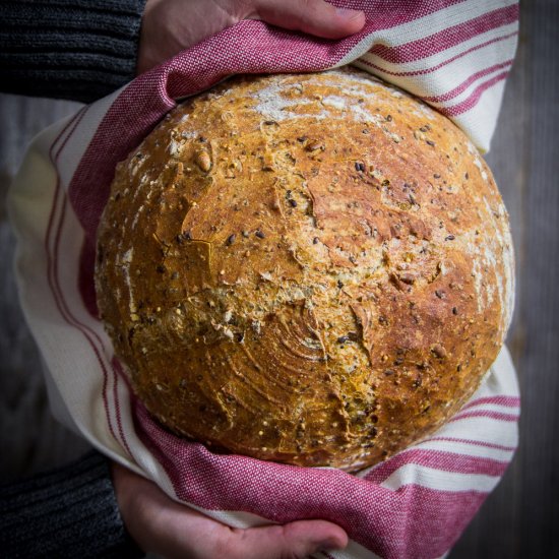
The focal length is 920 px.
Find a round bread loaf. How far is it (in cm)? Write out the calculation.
Location: (306, 267)
Opposite edges: (99, 258), (510, 280)
Size in the image = sqrt((510 - 99)**2 + (280 - 258)**2) = 412 px
Actual size ~ 24.5 cm
Distance = focal length * actual size / size in the image = 920 * 24.5 / 412 = 54.7 cm
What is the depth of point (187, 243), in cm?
54.1
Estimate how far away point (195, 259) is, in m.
0.540
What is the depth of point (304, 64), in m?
0.581
